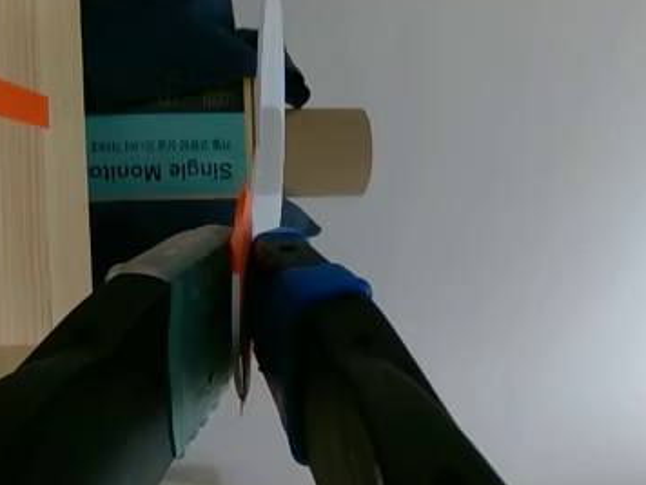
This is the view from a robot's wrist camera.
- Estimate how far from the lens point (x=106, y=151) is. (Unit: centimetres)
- 55.1 centimetres.
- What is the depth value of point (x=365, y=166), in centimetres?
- 60.9 centimetres.
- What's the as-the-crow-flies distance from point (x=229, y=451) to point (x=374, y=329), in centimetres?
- 194.4 centimetres.
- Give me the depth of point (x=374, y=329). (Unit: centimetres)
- 9.4 centimetres.
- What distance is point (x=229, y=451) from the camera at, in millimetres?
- 1938 millimetres.
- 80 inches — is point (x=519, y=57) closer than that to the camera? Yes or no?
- Yes.
